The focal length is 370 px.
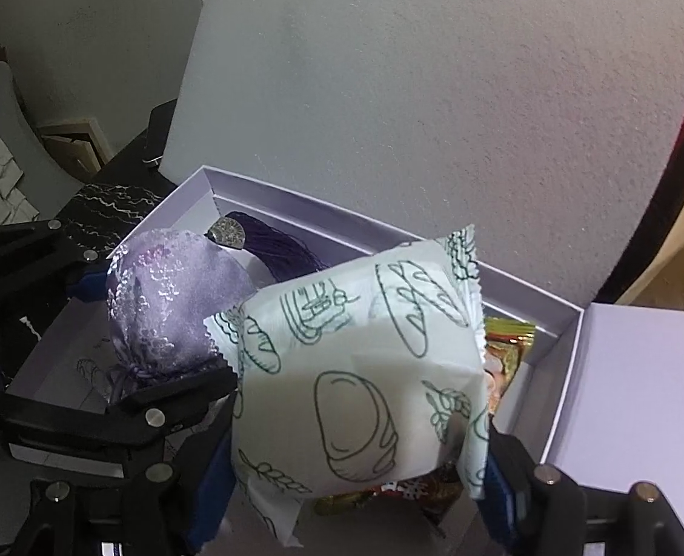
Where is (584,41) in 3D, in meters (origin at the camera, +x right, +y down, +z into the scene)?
(0.088, -0.089, 0.095)

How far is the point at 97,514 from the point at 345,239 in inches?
6.39

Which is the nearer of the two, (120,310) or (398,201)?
(120,310)

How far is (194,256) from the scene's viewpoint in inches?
5.20

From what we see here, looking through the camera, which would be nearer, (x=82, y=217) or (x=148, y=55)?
(x=82, y=217)

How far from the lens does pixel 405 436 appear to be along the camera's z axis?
8.4 cm

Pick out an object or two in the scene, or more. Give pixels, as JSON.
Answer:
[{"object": "purple tassel", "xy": [275, 243]}]

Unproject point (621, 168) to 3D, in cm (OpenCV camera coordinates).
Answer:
(10.6, -4.4, 10.8)

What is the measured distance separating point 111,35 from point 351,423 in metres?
0.747

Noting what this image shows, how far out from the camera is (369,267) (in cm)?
9.9

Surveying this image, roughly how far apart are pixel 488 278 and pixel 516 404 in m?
0.070

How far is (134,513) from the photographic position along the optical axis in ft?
0.191

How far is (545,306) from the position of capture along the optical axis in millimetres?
148

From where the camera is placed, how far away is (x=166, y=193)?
299 mm

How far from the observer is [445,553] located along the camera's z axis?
0.418 ft

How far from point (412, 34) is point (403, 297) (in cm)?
12.7

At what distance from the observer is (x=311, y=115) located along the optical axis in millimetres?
195

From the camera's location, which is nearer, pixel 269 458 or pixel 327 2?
pixel 269 458
